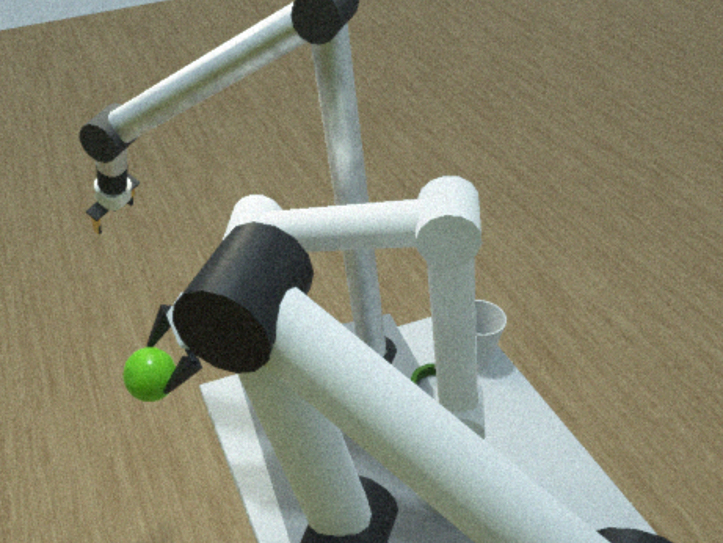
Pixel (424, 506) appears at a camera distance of 1121 millimeters.
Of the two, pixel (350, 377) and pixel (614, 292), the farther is pixel (614, 292).
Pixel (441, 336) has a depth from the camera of 904 millimeters.
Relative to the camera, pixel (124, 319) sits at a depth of 2507 millimeters.
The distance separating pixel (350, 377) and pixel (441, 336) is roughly 248 millimeters.
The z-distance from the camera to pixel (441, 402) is 992 millimeters.
